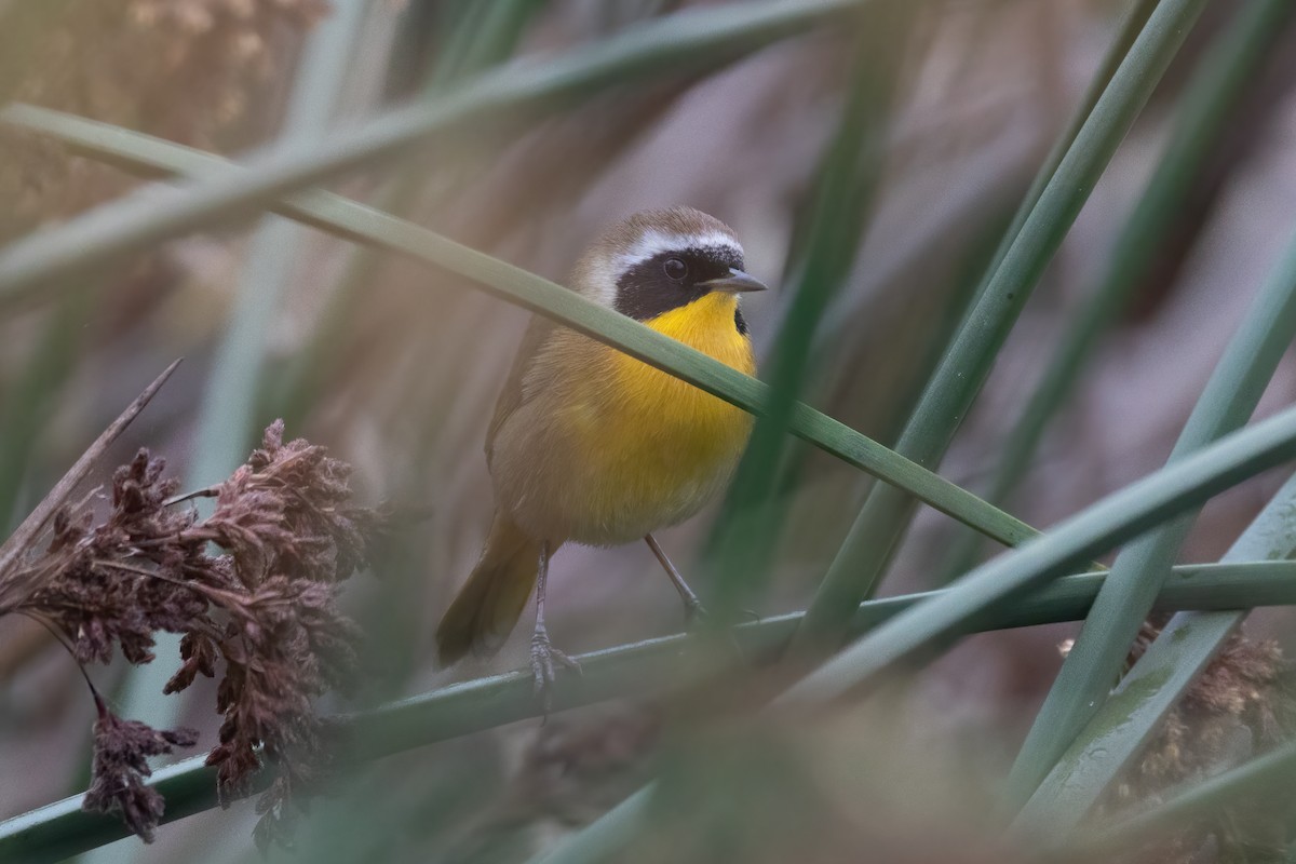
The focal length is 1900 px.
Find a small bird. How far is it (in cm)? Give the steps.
Location: (608, 426)
Endpoints: (491, 650), (717, 219)
Apparent span = √((717 − 491)² + (650 − 219)²) = 487 px
True span ≈ 9.9 cm
Depth = focal length × true span ÷ apparent span = 1900 × 9.9 ÷ 487 = 38.6 cm
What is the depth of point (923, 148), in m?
0.472
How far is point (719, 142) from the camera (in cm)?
46.3
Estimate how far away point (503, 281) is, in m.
0.247
